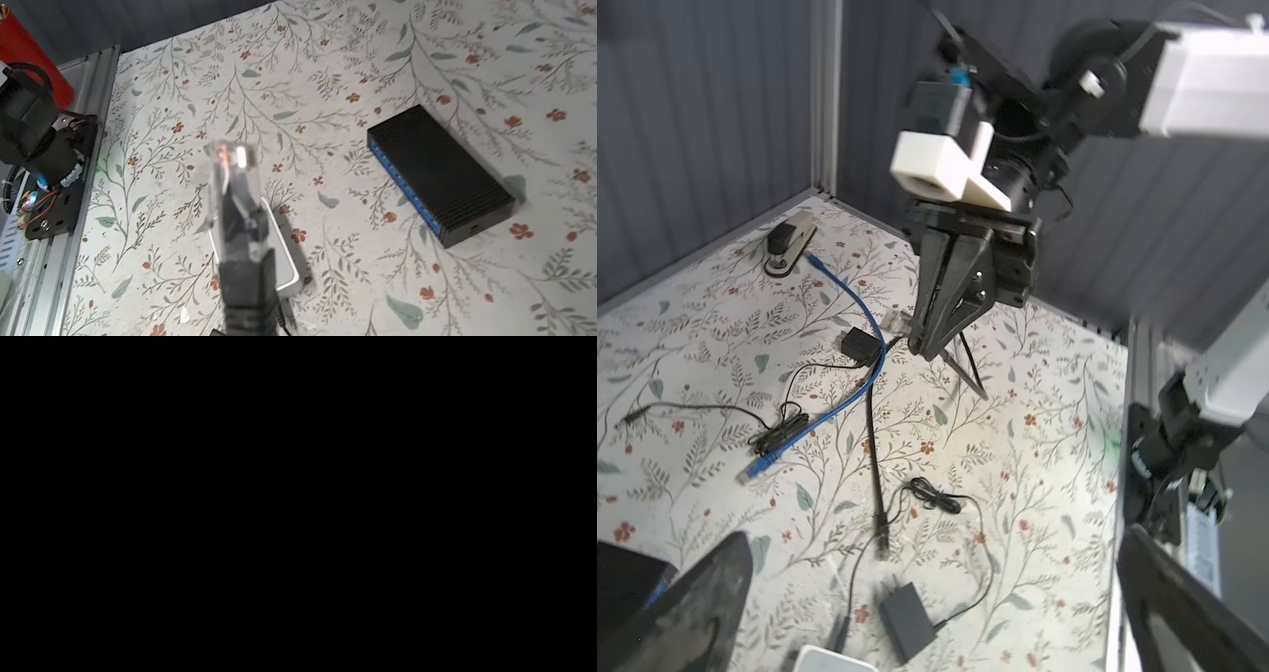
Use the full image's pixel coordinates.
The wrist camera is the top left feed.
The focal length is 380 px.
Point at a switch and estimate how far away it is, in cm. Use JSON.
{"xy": [442, 175], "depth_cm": 36.2}
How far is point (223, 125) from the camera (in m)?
0.53
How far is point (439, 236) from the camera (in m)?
0.35
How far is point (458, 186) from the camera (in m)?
0.35
